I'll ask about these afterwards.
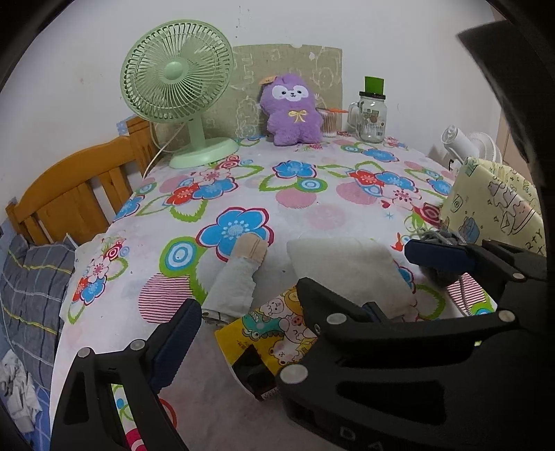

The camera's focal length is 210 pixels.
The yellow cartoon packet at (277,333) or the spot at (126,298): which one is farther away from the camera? The spot at (126,298).
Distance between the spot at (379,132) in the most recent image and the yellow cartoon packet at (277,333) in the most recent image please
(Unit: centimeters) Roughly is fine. ~56 centimeters.
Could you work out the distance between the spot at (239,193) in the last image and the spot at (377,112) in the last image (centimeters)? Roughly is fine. ~43 centimeters.
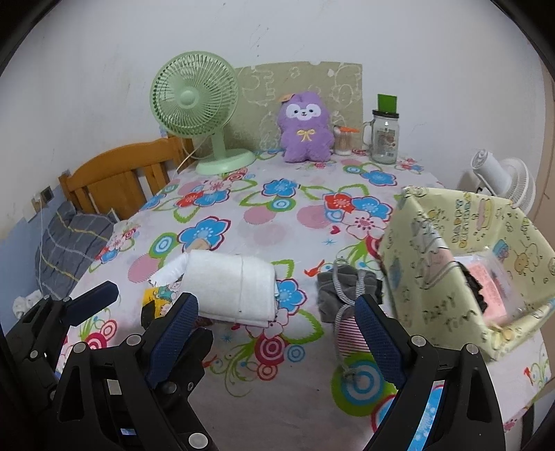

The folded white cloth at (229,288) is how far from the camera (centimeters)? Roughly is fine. ~18 centimeters.
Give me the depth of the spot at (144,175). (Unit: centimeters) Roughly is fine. ~73 centimeters.
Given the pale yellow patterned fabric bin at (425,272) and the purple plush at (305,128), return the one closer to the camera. The pale yellow patterned fabric bin.
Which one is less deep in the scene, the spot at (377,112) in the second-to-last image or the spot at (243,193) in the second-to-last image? The spot at (243,193) in the second-to-last image.
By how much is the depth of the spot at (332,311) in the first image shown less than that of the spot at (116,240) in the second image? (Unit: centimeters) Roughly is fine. 25 centimeters.
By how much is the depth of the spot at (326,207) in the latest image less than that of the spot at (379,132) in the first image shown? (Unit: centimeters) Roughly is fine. 13 centimeters.
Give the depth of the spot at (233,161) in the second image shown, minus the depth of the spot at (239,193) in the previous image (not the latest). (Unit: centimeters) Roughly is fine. 22 centimeters.
